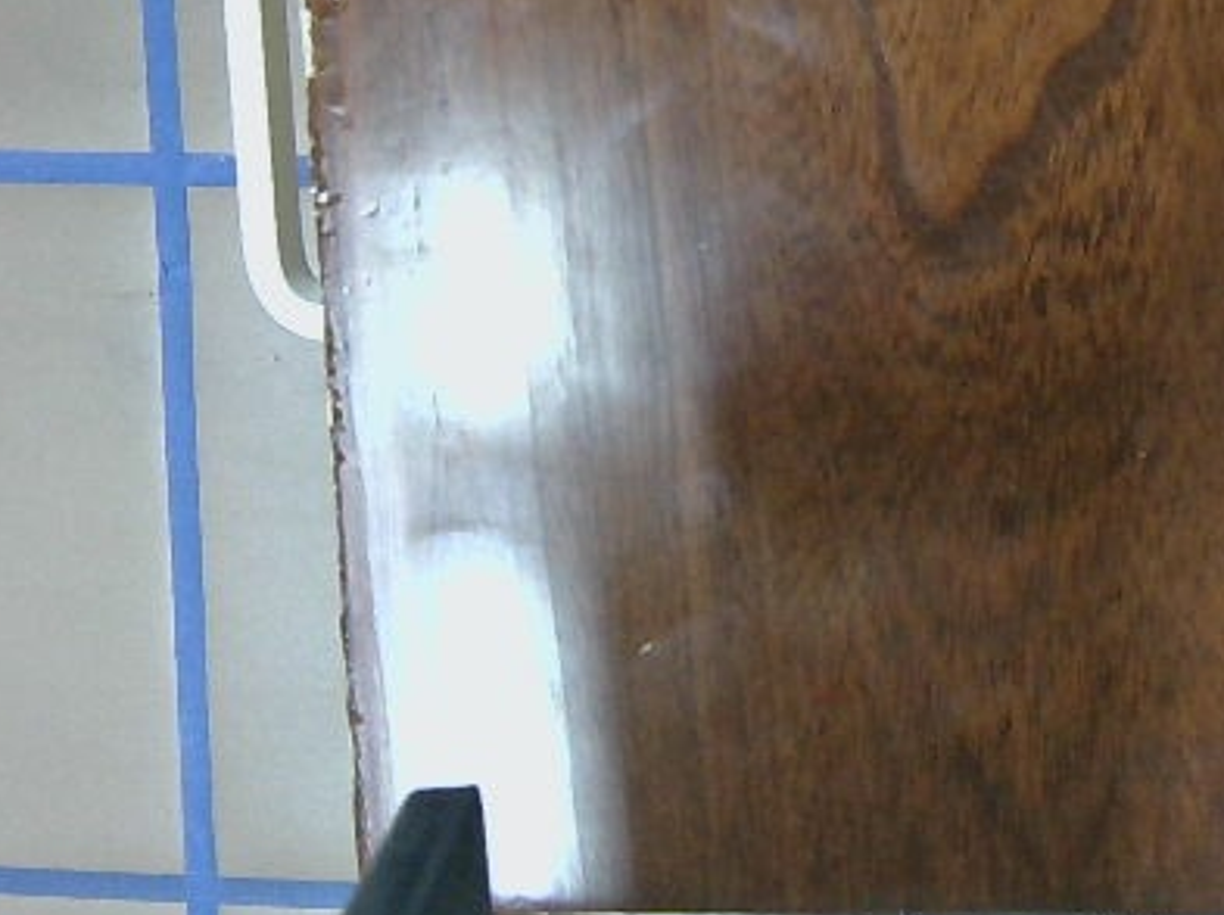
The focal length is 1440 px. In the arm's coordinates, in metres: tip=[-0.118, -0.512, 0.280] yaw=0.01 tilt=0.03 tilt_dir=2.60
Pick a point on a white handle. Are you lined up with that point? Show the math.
White handle: at (260, 147)
Spot straight below the gripper: (897, 597)
Offset right in the picture ≈ -0.122 m
Offset up in the picture ≈ 0.075 m
Picture right, in the arm's axes = (cos(yaw), sin(yaw)) = (cos(0.01), sin(0.01)) = (1.000, 0.010)
Picture up, in the arm's axes = (-sin(yaw), cos(yaw)) = (-0.010, 1.000)
Move = offset right × picture right + offset up × picture up = -0.122 × (1.000, 0.010) + 0.075 × (-0.010, 1.000) = (-0.123, 0.074) m
Goal = tip + move = (-0.118, -0.512) + (-0.123, 0.074) = (-0.241, -0.438) m
Distance to move = √((-0.123)² + 0.074²) = 0.144 m
Lined up (within 0.02 m)? 0.144 ≥ 0.02, so no
